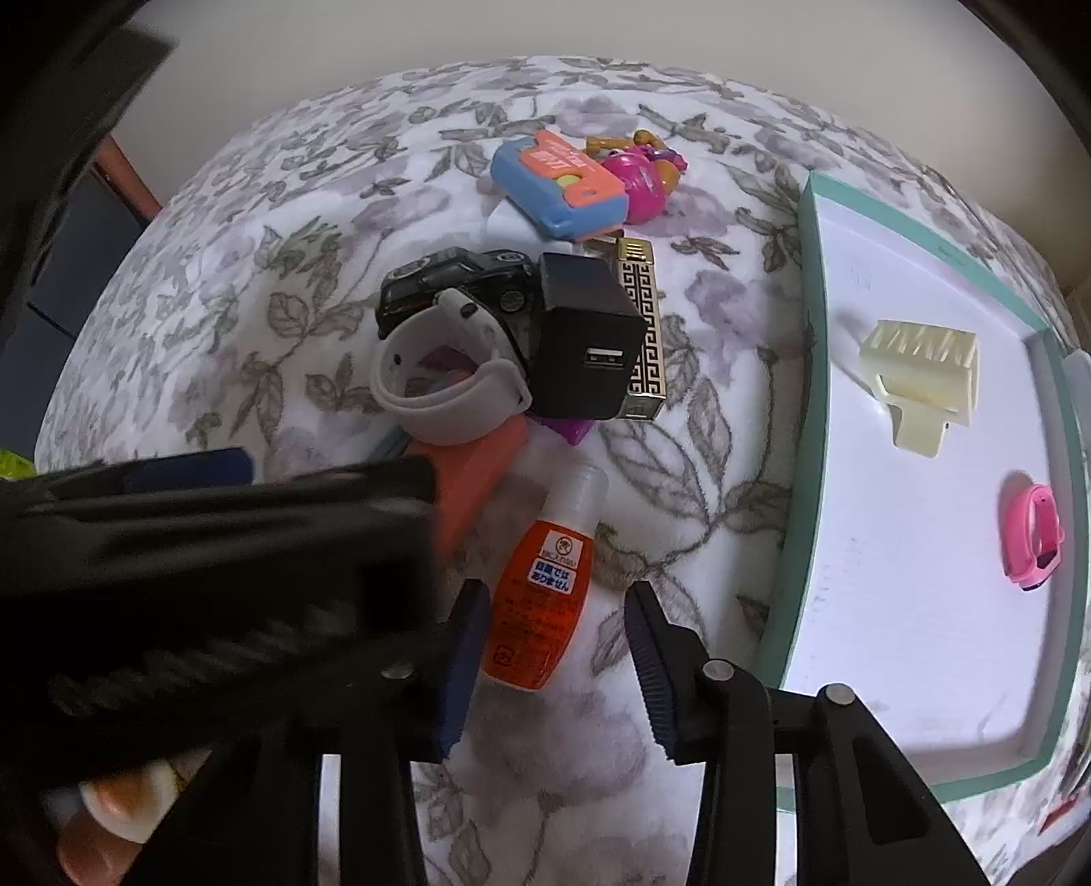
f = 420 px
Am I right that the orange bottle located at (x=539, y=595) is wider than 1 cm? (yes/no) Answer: yes
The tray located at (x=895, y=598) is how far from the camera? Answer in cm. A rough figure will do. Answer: 12 cm
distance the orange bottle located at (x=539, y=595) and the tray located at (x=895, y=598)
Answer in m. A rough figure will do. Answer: 0.14 m
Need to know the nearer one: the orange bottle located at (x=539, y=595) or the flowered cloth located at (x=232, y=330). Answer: the orange bottle
